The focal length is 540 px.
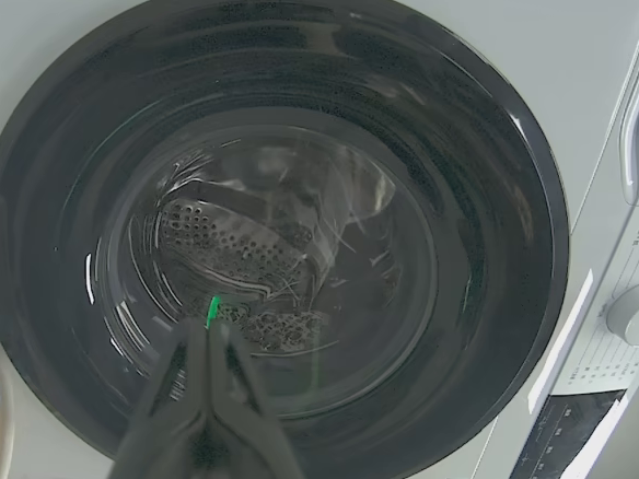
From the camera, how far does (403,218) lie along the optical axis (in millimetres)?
482

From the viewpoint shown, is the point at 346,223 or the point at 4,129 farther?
the point at 346,223

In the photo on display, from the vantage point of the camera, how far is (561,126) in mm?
450

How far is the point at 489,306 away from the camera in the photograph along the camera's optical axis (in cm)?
49.1

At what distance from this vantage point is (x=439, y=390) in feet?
1.72

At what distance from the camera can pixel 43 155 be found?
0.39 m

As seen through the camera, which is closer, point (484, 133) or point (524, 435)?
point (484, 133)

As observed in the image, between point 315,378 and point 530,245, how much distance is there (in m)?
0.24

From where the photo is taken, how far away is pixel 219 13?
1.181ft

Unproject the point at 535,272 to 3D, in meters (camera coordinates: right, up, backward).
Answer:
(0.170, -0.028, -0.470)

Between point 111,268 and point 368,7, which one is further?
point 111,268

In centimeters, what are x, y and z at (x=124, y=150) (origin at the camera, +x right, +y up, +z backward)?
(-15.4, 7.1, -41.2)

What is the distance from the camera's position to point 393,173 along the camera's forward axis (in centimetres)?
44.2

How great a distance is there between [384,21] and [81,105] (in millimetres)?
218

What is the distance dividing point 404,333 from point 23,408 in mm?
416

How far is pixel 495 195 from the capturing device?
1.459 ft

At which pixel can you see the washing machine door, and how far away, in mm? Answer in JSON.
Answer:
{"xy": [268, 59], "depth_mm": 386}

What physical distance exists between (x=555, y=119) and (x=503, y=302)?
5.92 inches
